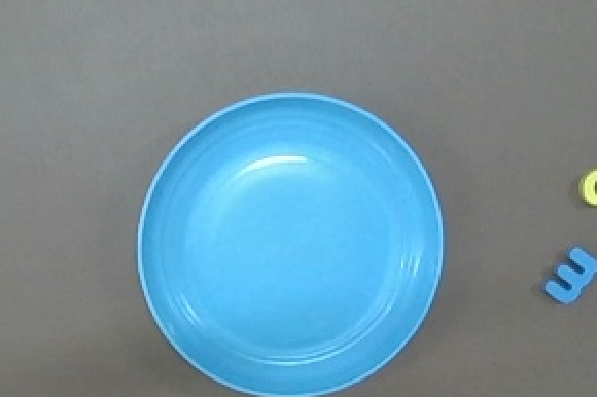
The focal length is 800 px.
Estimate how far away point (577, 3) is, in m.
0.51
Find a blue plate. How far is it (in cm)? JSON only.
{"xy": [291, 229], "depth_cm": 52.8}
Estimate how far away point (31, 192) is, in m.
0.52
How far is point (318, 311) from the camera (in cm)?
53.9
